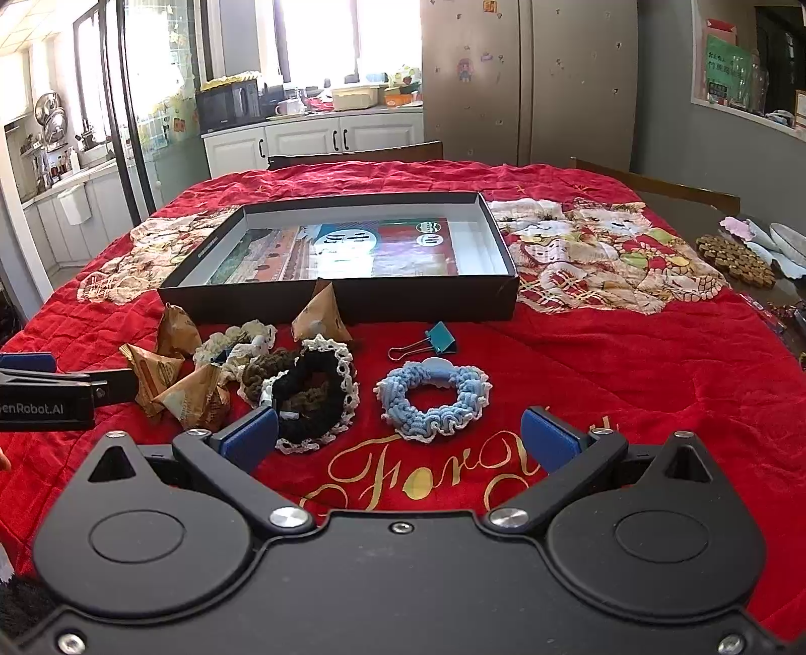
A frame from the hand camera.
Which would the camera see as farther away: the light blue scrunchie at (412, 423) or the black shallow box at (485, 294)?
That would be the black shallow box.
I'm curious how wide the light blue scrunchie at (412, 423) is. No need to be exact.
It's about 7 centimeters across.
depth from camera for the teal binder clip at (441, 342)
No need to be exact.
Its depth is about 27 centimeters.
